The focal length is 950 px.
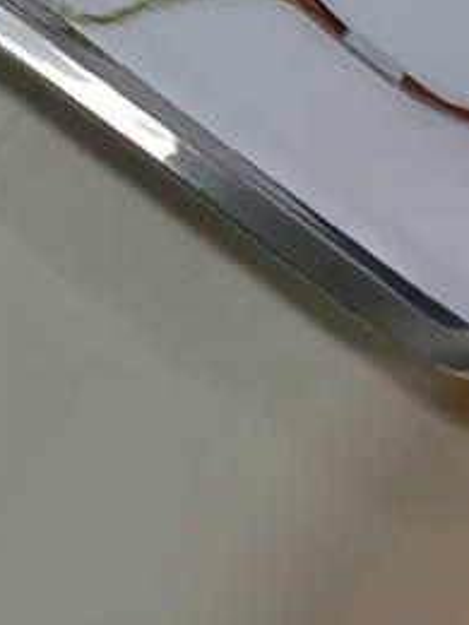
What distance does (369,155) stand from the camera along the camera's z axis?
0.314 metres

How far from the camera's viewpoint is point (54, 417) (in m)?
0.305

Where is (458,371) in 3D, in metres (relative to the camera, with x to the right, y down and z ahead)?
(0.068, 0.018, 0.286)

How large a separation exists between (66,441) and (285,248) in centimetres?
9.2

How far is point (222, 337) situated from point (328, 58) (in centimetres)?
9.8

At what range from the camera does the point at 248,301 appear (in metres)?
0.310

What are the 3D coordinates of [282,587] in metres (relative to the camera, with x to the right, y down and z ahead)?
(0.015, 0.087, 0.293)

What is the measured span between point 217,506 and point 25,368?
0.075 m

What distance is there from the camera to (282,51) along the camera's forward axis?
0.320 m

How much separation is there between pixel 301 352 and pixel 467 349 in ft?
0.173

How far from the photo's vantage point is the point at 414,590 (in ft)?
0.966

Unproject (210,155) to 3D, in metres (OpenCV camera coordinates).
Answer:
(-0.007, -0.050, 0.318)

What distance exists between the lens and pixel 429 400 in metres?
0.303

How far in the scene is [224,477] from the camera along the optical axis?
30.1 centimetres

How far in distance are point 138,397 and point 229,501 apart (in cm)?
4.4

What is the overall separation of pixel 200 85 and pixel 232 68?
0.012 meters

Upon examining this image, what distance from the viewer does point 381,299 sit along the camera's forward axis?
29.9 centimetres

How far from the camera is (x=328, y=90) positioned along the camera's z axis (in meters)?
0.318

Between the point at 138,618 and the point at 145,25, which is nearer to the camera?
the point at 138,618

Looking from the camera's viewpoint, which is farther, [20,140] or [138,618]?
[20,140]

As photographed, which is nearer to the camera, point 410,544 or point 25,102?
point 410,544
